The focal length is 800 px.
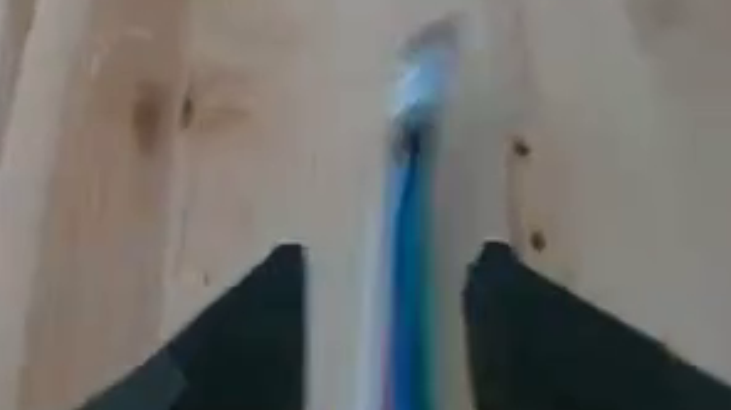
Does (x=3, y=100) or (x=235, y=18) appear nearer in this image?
(x=3, y=100)

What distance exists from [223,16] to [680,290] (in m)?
0.14

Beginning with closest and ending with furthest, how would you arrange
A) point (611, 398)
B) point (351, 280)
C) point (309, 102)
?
point (611, 398) → point (351, 280) → point (309, 102)

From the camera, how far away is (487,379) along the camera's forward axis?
0.10 metres

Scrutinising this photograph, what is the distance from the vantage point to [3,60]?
20.4 centimetres

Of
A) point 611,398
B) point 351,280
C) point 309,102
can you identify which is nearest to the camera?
point 611,398

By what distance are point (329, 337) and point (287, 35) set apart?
0.09 metres

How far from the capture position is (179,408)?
0.06 m

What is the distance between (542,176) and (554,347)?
13.2 cm

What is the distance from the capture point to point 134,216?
0.617 ft

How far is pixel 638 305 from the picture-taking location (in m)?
0.19

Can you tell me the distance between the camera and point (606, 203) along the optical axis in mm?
205

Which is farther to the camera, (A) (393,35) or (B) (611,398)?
(A) (393,35)

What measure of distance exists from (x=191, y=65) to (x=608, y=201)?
0.11m

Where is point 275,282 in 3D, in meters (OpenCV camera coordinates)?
(-0.011, 0.009, 0.092)

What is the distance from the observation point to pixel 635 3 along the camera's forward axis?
23.9 cm

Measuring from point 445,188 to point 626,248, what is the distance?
45mm

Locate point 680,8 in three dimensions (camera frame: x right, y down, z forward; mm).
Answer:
(93, -59, 240)

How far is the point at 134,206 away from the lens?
189 millimetres

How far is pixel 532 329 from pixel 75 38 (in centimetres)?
16.9

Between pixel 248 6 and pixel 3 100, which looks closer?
pixel 3 100

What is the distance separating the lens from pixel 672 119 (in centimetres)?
22.0

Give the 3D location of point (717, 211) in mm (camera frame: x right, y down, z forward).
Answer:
(88, 1, 208)
